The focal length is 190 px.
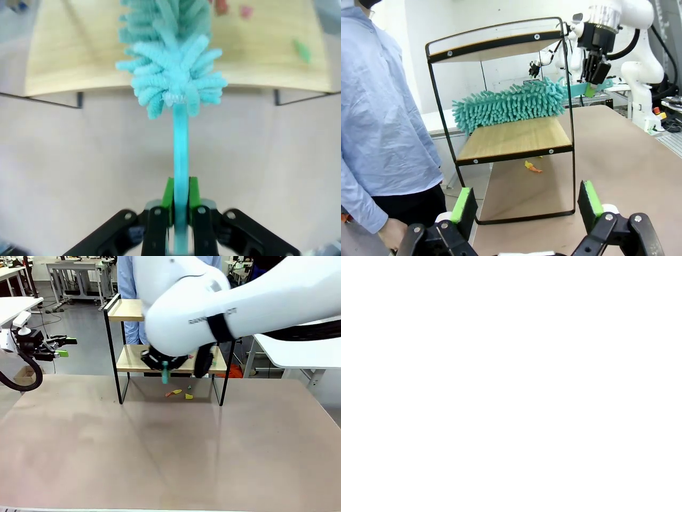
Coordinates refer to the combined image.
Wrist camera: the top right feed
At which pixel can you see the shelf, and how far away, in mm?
(517, 139), 360 mm

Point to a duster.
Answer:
(511, 106)

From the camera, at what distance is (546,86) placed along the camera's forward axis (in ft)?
1.385

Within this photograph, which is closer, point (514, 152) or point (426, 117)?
point (514, 152)

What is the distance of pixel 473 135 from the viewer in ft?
1.380

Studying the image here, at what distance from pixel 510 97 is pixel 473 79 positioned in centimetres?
314.6

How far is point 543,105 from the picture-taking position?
1.435 feet

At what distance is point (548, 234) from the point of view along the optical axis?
0.327 m

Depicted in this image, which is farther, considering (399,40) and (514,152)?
(399,40)

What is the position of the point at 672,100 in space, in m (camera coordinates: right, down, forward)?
(1.088, -0.262, 0.997)

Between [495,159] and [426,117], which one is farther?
[426,117]

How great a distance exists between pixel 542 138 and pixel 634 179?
286mm

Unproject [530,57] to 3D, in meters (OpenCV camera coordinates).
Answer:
(0.264, -1.419, 3.210)

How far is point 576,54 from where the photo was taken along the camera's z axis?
5.694 feet

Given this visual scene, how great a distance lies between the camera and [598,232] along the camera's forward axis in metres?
0.083

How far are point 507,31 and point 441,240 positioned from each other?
11.494ft

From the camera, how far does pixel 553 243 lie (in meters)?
0.306

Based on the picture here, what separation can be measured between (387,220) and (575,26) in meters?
0.621

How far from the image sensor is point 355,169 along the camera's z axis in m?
0.320
